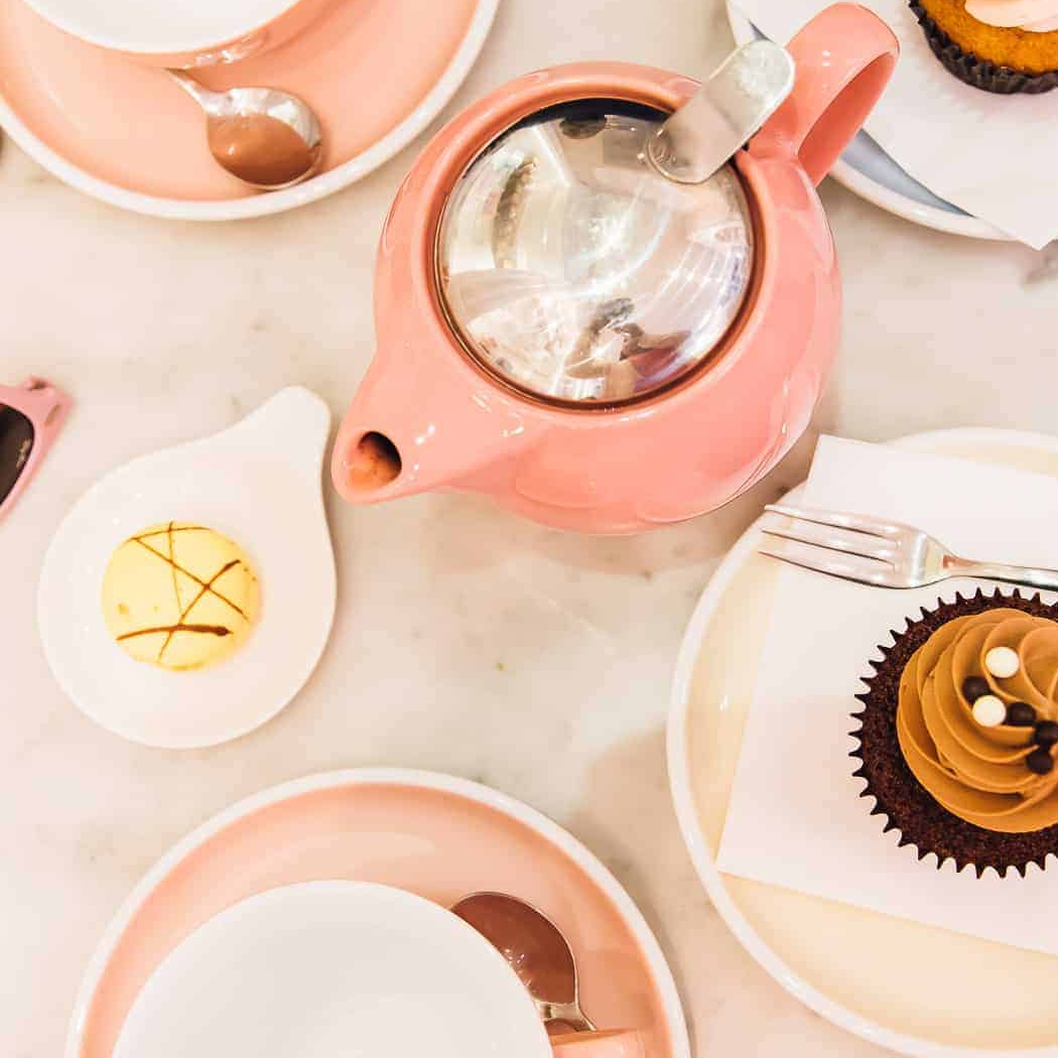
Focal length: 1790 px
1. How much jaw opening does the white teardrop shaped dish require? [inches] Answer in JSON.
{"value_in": 3.1}
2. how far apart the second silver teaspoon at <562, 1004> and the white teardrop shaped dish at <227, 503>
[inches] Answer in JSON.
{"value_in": 6.4}
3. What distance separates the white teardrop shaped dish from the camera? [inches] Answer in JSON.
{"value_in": 19.5}
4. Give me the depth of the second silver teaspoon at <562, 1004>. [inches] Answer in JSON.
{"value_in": 18.3}
